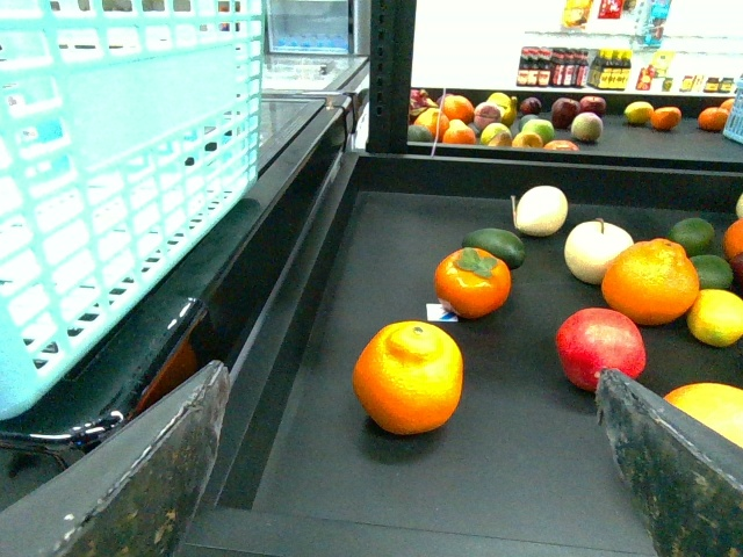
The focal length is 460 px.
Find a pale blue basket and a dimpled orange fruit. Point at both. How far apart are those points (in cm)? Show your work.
Pale blue basket: pixel (116, 174), depth ≈ 23.5 cm
Dimpled orange fruit: pixel (408, 377), depth ≈ 38.3 cm
Gap across the image ≈ 20.9 cm
Depth gap = 38.3 − 23.5 = 14.8 cm
Straight-line distance = √(gap across the image² + depth gap²) = √(20.9² + 14.8²) = 25.6 cm
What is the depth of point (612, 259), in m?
0.593
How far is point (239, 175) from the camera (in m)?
0.407
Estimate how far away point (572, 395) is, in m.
0.461
